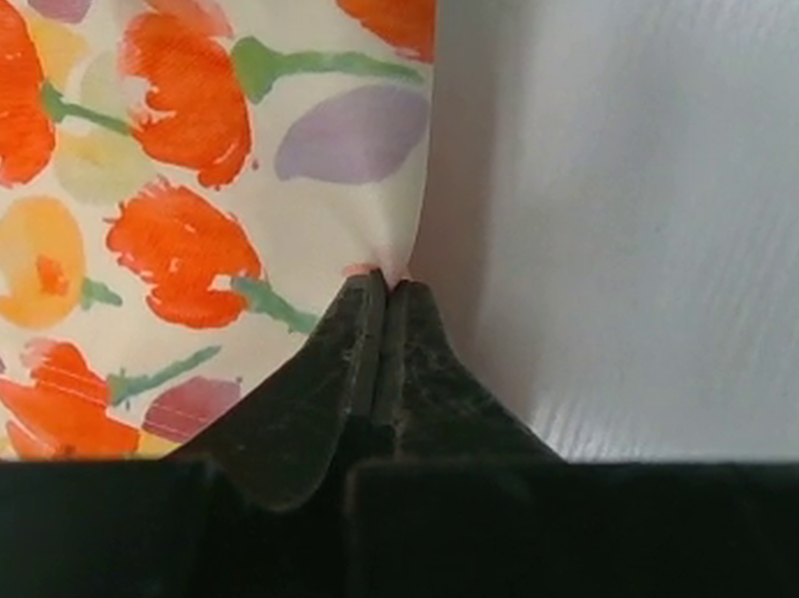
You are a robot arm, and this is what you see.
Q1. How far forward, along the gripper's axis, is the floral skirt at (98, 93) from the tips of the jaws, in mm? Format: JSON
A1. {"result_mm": 47}

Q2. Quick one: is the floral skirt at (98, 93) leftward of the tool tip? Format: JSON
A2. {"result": true}

